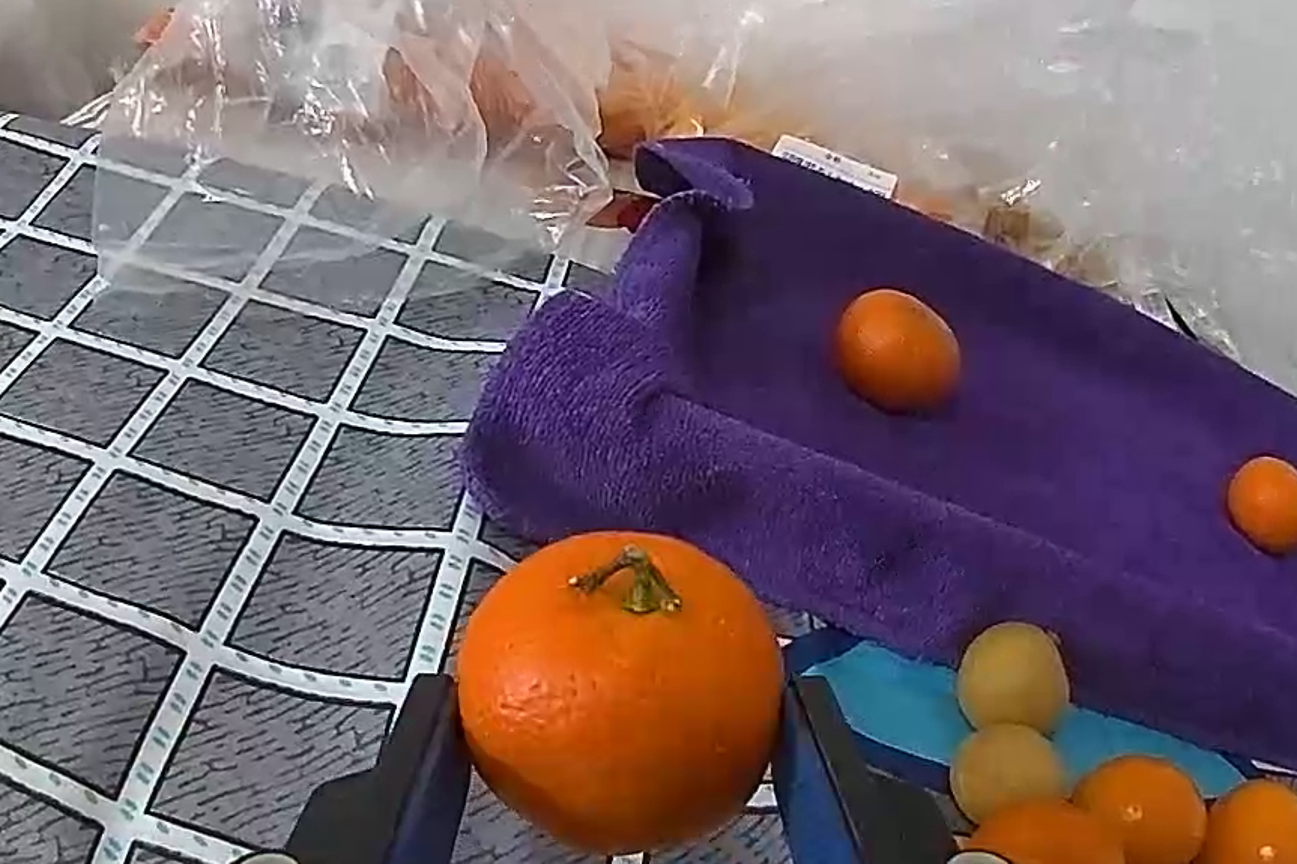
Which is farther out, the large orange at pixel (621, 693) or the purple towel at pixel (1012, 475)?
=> The purple towel, by depth.
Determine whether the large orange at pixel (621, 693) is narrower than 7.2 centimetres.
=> yes
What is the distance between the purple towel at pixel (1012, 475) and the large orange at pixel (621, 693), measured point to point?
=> Around 0.220 metres, point to point.
